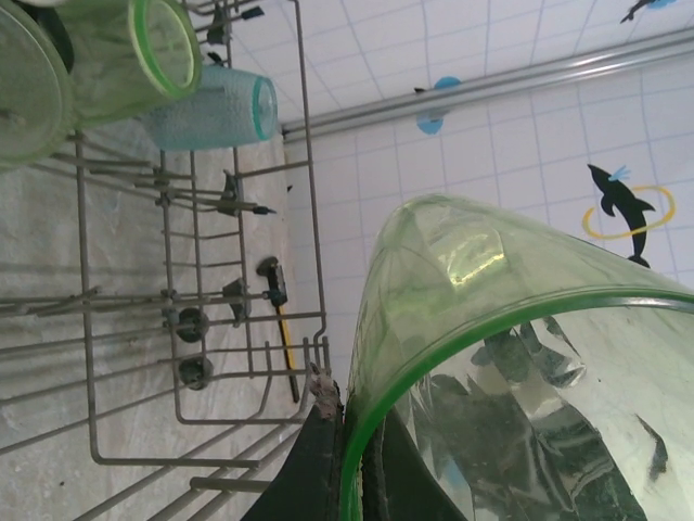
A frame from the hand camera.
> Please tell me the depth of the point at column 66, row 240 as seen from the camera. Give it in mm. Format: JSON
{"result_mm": 324}
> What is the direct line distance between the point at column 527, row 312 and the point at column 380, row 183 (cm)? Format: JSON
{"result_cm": 75.2}
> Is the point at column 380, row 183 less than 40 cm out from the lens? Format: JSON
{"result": false}
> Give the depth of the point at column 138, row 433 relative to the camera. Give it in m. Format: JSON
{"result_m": 0.366}
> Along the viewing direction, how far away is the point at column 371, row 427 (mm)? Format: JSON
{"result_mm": 76}
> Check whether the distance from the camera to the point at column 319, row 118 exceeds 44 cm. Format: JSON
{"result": true}
